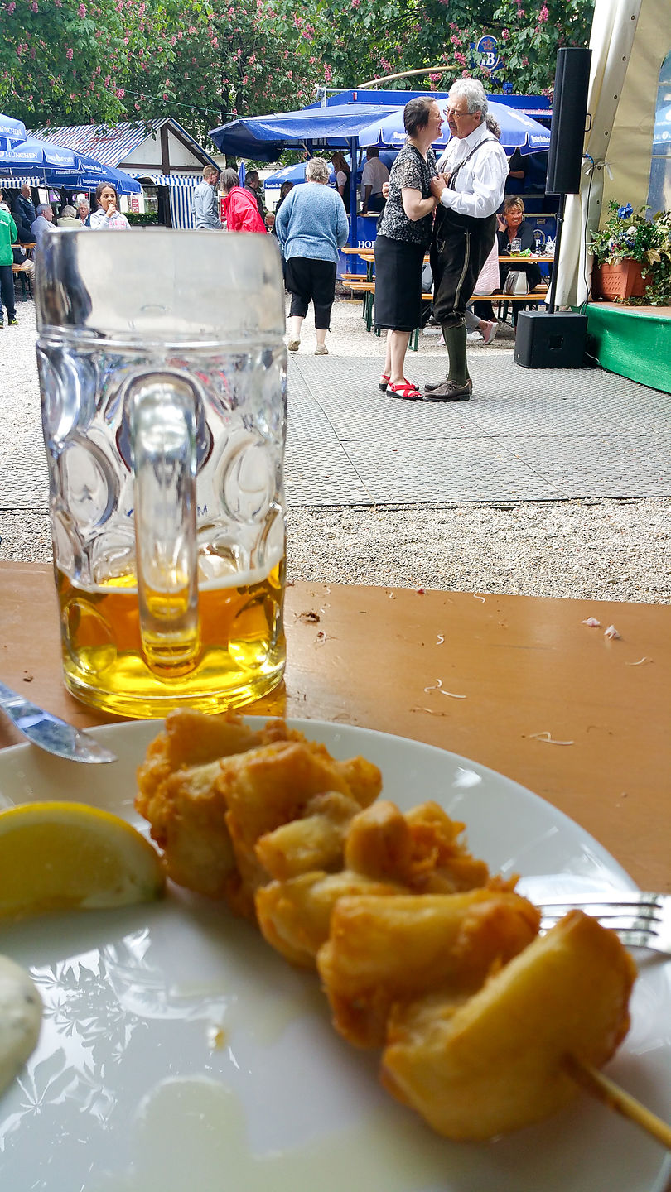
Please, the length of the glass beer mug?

7.0in

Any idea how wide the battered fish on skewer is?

2.7in

